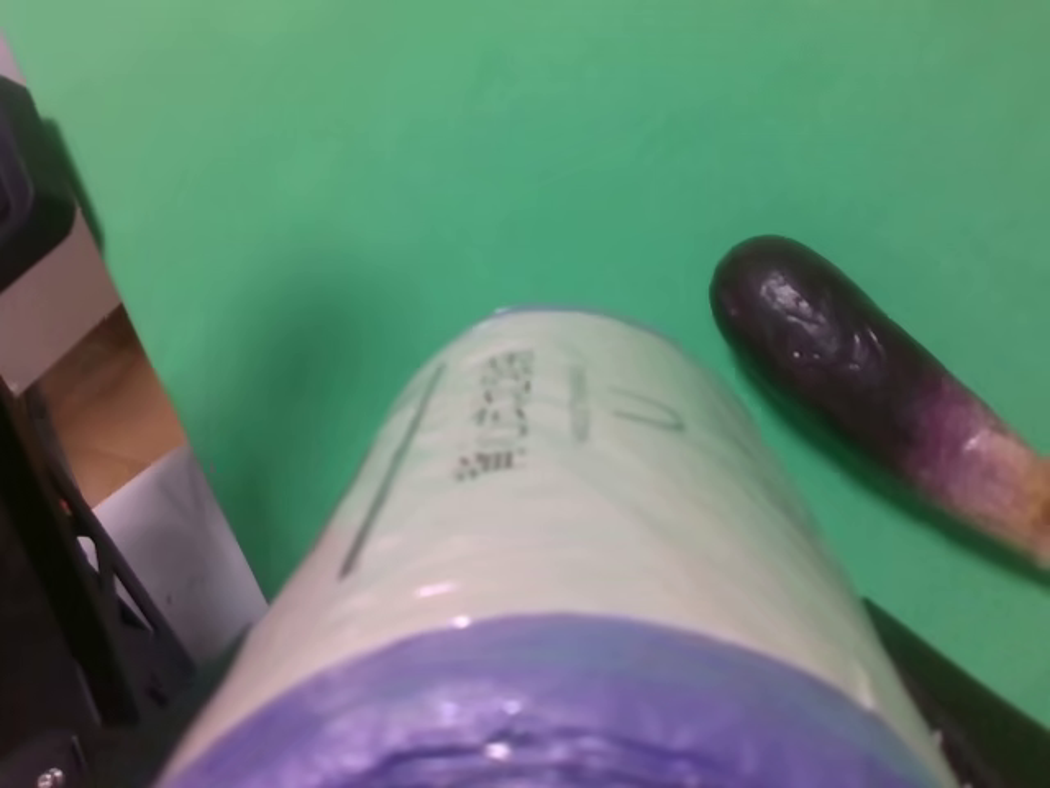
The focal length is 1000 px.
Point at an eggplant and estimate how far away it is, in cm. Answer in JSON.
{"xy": [789, 311], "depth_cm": 33.0}
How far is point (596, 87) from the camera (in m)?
0.41
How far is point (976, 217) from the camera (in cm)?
34.9
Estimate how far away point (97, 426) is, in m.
1.35
